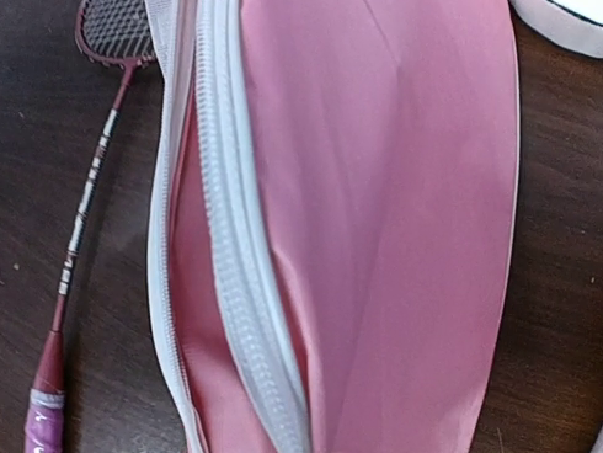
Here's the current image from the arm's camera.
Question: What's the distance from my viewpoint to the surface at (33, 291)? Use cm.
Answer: 26.5 cm

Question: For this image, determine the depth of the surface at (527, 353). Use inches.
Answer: 7.5 in

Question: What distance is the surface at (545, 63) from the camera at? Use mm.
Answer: 236 mm

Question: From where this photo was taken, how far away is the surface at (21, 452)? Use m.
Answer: 0.231 m

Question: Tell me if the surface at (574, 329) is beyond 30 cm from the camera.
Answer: no

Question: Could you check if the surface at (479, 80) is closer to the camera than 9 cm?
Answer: no

